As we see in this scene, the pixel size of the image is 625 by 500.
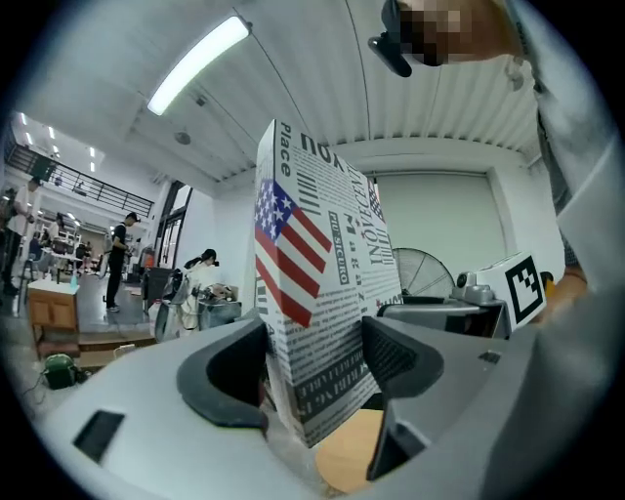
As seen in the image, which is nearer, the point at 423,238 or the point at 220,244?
the point at 423,238

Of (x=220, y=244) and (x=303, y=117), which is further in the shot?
(x=220, y=244)

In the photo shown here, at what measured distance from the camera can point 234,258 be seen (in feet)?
6.391

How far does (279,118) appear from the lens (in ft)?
4.213

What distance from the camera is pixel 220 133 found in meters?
1.361

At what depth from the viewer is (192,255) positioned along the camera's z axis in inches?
93.06

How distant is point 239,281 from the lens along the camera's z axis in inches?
72.79

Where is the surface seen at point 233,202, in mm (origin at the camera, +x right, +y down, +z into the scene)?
(-1302, -738, 2187)

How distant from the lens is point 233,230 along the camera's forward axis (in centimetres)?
205.7

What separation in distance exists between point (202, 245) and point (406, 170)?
11.303 ft

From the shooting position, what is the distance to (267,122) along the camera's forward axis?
51.82 inches

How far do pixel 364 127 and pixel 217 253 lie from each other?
2682mm

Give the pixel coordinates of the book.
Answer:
(322, 292)

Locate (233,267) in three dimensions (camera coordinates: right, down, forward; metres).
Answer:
(-1.127, 0.275, 1.929)

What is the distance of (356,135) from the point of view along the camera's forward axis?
1.494 metres

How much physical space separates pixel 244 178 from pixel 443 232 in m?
2.886

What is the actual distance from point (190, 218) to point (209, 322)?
8.254 ft

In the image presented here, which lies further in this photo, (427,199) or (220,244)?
(220,244)
